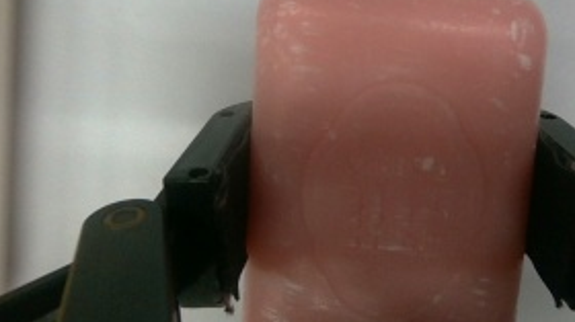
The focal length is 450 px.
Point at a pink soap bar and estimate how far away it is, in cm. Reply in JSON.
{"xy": [399, 74], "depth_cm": 7.4}
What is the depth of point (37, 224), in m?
0.128
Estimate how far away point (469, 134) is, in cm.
7.5
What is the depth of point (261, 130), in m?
0.077
